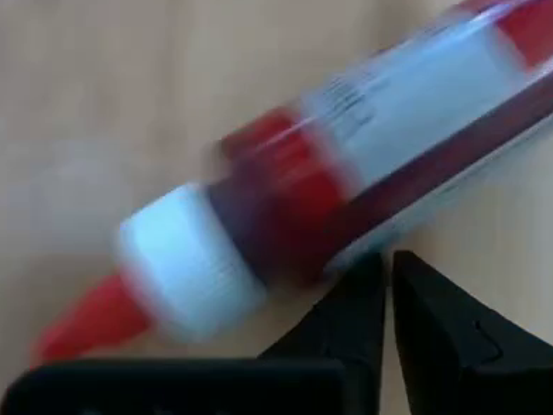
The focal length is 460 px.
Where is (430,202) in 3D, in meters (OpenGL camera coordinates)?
(0.029, 0.001, -0.081)

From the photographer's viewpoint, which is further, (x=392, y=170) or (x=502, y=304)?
(x=502, y=304)

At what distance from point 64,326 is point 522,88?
0.092 metres

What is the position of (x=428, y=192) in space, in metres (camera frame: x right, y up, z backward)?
(0.027, 0.003, -0.079)

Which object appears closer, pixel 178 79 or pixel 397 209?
pixel 397 209

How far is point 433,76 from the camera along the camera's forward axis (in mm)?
75

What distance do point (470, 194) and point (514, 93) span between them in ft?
0.134

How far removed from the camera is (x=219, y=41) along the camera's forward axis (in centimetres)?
11.0

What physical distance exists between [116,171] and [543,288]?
0.110 m

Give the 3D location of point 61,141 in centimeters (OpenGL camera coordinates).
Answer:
(-4.7, 1.5, -10.9)

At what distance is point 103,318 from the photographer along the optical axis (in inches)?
3.40

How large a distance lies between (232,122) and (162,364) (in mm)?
79

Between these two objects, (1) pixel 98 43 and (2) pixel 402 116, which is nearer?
(2) pixel 402 116

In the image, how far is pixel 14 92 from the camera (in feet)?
0.357

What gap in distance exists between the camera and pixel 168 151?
4.31 inches

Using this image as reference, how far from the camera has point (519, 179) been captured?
0.111 meters

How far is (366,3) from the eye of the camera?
0.110 meters

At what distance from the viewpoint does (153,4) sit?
0.110 m

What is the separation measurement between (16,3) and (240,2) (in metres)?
0.049

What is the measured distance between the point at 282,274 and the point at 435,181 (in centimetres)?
3.2

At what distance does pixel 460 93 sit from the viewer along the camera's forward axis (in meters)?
0.074
